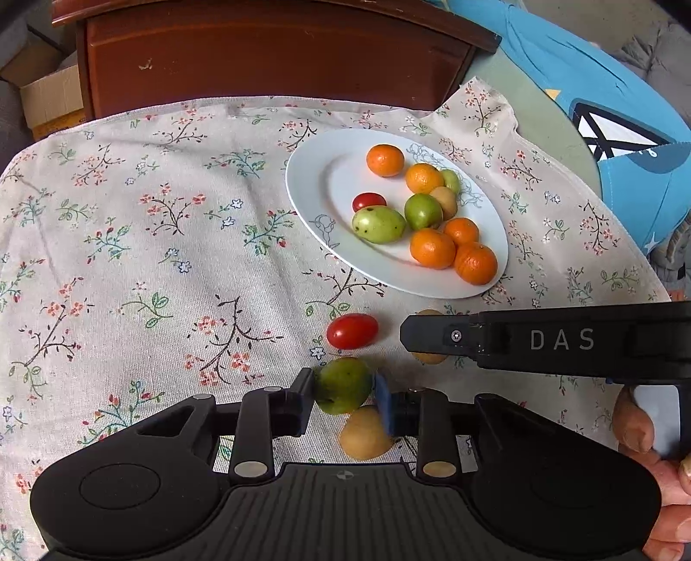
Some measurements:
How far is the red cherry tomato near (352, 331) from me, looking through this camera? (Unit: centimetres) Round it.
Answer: The red cherry tomato near (352, 331) sits about 18 cm away.
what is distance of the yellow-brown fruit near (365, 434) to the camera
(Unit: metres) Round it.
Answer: 0.14 m, roughly.
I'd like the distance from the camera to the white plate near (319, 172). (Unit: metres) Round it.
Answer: It's roughly 0.25 m from the lens.
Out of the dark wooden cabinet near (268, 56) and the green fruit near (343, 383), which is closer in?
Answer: The nearer one is the green fruit.
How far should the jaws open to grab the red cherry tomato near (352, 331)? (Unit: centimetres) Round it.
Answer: 2 cm
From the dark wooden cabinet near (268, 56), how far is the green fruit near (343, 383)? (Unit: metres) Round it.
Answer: That's roughly 0.31 m.
